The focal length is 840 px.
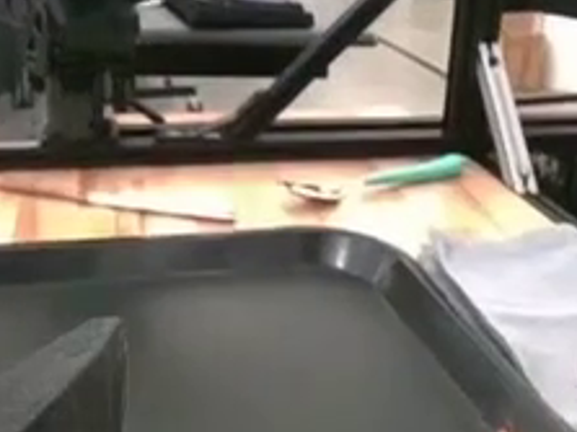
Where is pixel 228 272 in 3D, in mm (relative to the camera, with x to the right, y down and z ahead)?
(-39, 37, 551)

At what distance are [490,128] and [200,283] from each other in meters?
0.36

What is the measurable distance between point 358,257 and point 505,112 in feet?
0.91

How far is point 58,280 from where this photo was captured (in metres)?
0.53

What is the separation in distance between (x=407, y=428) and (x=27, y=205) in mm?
379

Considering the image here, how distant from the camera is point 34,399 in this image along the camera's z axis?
80 mm

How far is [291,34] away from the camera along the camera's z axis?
1.03m

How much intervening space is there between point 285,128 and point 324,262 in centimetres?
27.0

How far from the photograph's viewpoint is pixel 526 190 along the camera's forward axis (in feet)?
2.38

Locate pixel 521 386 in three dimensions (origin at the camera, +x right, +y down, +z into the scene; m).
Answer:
(0.111, 0.082, 0.402)

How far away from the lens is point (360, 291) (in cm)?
53.5

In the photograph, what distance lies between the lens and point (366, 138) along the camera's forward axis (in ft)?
2.61

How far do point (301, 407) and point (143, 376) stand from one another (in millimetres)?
84

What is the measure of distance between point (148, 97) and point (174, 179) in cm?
16.0

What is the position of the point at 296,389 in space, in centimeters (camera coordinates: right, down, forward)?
(0.4, 8.9, 43.0)

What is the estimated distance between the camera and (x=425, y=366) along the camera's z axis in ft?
1.50

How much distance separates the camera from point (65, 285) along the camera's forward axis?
52.3cm

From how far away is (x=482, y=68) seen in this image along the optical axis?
2.543 feet
